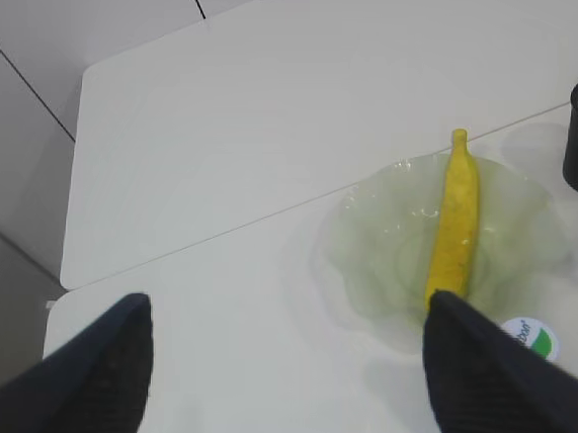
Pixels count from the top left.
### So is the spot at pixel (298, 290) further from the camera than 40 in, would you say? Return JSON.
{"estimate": false}

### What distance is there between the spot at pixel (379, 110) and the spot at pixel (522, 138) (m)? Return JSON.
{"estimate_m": 0.193}

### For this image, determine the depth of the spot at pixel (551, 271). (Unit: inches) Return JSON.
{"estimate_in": 19.6}

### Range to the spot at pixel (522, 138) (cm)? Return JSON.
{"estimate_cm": 61.3}

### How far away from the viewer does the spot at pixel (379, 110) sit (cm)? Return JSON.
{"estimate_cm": 71.5}

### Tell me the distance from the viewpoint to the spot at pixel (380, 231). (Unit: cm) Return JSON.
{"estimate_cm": 56.2}

